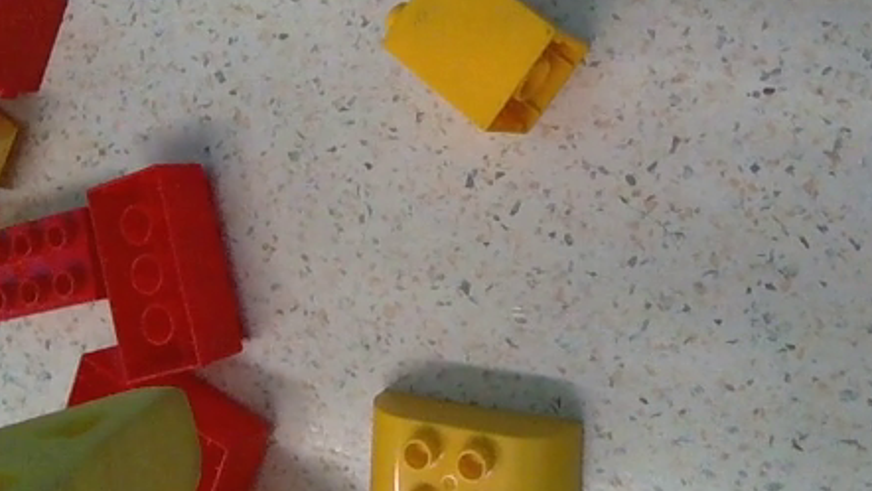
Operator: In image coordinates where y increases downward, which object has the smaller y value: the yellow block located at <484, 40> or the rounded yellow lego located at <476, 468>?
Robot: The yellow block.
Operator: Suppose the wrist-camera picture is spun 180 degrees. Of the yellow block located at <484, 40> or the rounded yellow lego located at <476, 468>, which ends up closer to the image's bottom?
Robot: The yellow block.
